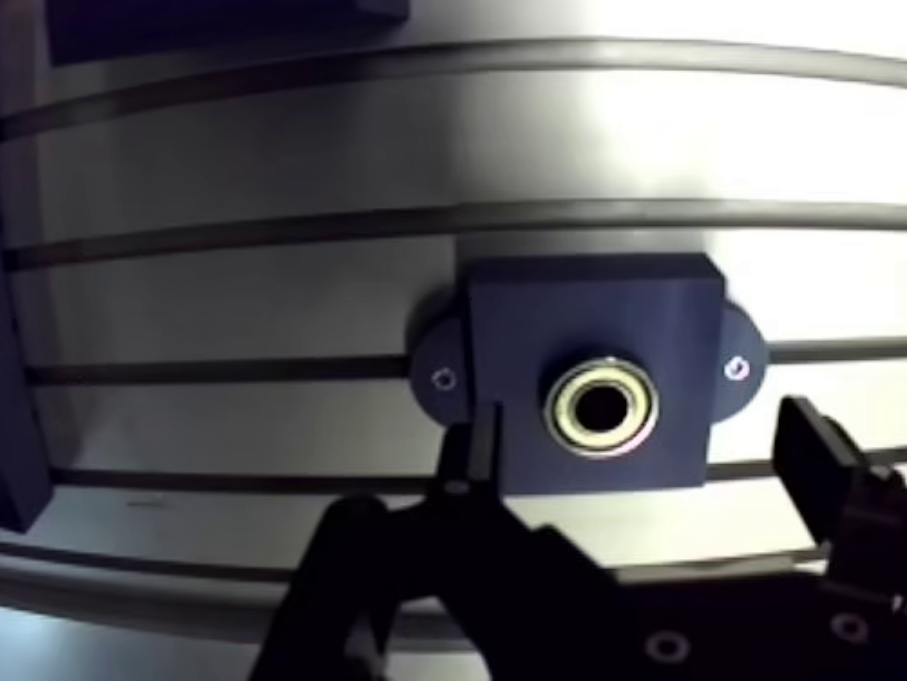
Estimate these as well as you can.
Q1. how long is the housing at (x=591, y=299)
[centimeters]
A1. 11.8

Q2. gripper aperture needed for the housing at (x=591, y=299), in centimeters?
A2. 7.7

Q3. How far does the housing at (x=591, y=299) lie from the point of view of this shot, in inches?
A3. 7.8

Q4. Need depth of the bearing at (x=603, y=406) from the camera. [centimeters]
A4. 21.1

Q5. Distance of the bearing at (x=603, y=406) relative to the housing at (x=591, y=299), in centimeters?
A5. 3.5

